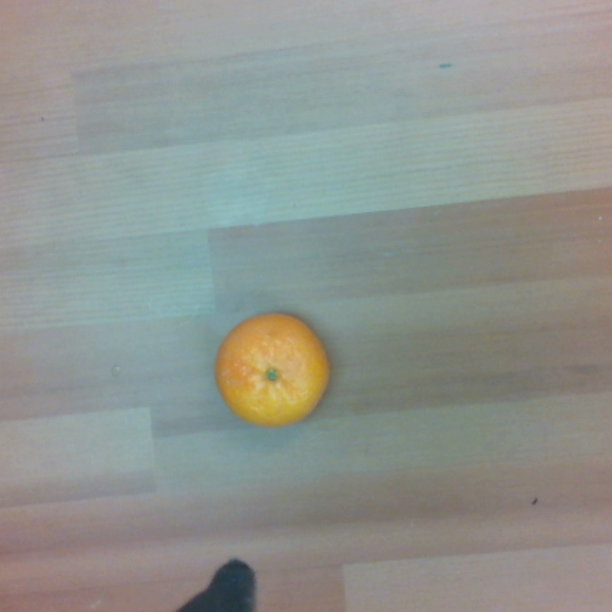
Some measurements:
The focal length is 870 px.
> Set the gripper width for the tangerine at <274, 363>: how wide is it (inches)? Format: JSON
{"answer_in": 2.1}
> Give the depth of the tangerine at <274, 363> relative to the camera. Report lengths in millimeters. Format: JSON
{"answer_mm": 406}
